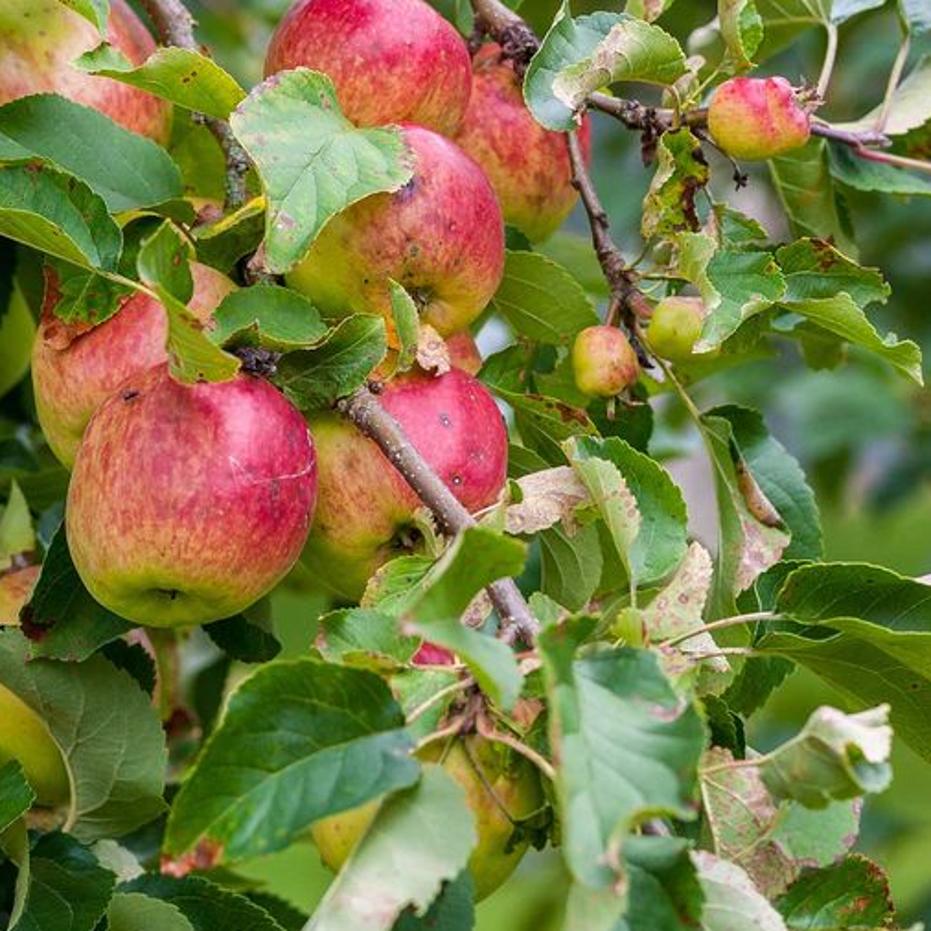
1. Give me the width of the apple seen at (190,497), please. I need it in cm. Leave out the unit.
6.8
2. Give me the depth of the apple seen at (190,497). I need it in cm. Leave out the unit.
68.5
